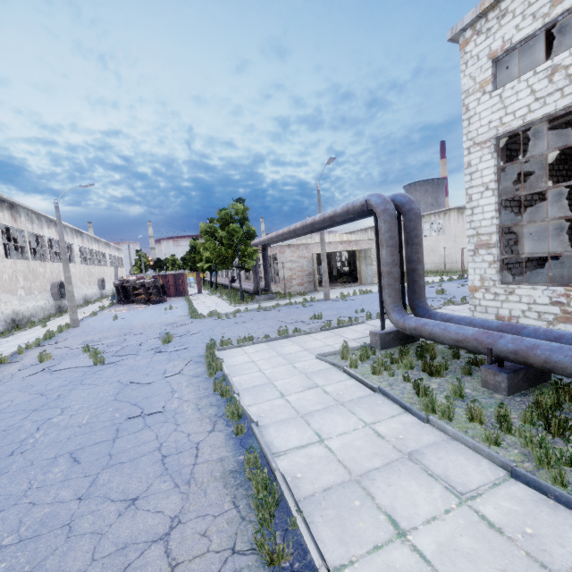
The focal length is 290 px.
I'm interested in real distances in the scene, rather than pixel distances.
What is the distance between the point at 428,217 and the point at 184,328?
34.7 metres

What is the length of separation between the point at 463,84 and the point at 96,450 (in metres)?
15.7

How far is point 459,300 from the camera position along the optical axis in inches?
689

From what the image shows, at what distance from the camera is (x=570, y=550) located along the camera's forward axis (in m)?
3.02

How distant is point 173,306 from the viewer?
28.2m

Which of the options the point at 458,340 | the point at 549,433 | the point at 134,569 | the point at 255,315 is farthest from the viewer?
the point at 255,315

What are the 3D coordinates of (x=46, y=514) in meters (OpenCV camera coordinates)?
(-3.46, 3.29, 4.12)

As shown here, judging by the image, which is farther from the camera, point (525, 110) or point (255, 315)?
point (255, 315)

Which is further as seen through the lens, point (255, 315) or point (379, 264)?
point (255, 315)

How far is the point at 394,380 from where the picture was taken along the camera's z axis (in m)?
7.43

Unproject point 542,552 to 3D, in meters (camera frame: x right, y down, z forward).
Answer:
(2.71, 2.83, 3.03)

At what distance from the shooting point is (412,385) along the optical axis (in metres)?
6.82

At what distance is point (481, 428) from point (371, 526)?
3018mm

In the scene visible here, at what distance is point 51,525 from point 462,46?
16864 millimetres

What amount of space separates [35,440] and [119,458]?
246 cm

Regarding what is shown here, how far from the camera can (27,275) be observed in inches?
941

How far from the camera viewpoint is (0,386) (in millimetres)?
9648

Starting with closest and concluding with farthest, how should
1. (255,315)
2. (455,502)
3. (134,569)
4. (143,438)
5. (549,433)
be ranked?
(134,569)
(455,502)
(549,433)
(143,438)
(255,315)

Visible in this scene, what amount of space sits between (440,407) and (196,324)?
47.9 ft

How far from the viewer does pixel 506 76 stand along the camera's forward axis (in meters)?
11.2

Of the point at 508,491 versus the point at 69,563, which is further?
the point at 508,491

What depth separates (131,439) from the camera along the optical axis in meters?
5.83

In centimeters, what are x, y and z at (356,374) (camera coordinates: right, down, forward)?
(189, 237, 770)
